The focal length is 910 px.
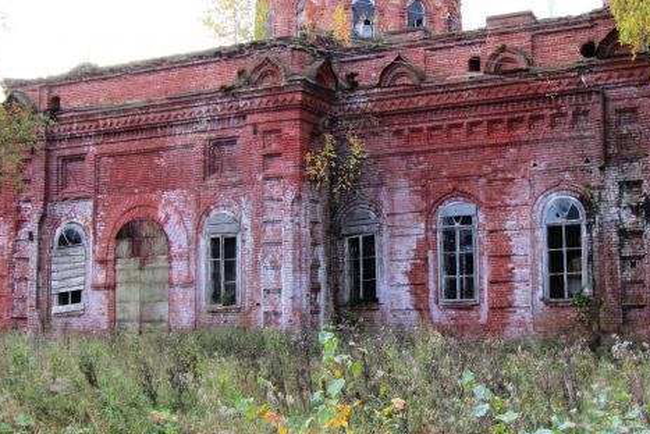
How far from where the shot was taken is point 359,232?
55.5 feet

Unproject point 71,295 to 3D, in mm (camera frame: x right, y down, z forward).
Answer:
(-5078, 1568, 19018)

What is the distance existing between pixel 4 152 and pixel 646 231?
427 inches

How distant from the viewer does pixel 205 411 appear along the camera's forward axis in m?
7.89

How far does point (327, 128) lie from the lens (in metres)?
17.1

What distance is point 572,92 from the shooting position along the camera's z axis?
49.2 ft

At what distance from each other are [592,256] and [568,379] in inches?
278

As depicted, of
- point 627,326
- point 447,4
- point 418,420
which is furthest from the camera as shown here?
point 447,4

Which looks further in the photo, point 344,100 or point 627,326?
point 344,100

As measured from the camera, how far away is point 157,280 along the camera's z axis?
18.0 metres

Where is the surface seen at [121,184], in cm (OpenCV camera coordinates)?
(-400, -66, 1848)

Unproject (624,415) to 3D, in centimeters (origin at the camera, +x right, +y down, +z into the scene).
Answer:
(199, 132, 598)

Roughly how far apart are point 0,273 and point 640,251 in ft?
43.0

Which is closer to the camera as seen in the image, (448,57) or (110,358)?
(110,358)

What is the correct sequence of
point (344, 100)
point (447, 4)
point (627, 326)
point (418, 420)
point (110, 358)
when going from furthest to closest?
1. point (447, 4)
2. point (344, 100)
3. point (627, 326)
4. point (110, 358)
5. point (418, 420)

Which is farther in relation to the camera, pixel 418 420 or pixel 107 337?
pixel 107 337

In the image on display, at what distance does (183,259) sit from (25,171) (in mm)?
4362

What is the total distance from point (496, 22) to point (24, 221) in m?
10.6

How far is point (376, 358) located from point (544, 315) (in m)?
6.61

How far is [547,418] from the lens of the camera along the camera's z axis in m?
6.78

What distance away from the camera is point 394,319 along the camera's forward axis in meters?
16.4

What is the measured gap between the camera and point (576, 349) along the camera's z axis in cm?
1010

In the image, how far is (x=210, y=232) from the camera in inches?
683
